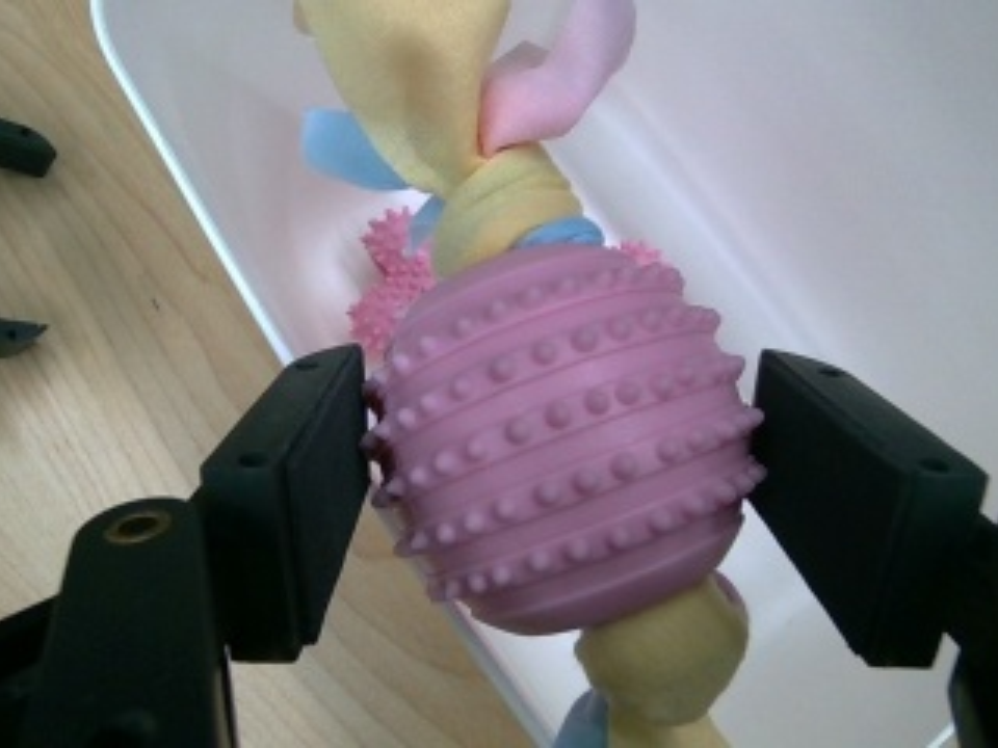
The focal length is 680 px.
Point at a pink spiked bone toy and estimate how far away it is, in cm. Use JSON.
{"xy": [556, 441], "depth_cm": 8.0}
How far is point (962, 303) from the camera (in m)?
0.209
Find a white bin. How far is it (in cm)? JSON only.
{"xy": [884, 163], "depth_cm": 20.6}
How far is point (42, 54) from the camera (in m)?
0.283
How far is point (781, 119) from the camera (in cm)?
22.9
